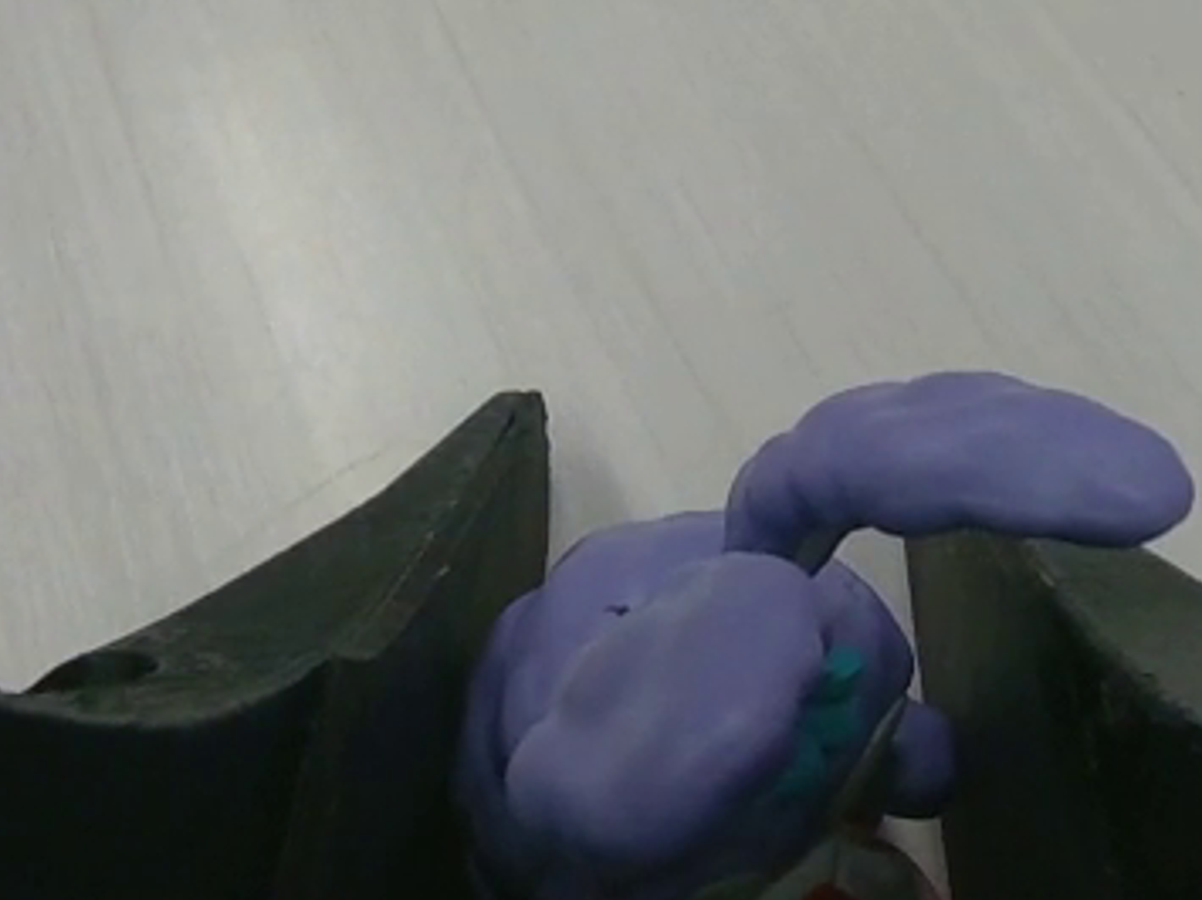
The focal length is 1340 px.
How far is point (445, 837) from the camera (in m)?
0.10
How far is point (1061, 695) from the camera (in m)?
0.08
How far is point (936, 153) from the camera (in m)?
0.19
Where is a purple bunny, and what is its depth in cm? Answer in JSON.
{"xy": [692, 705], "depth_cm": 8.4}
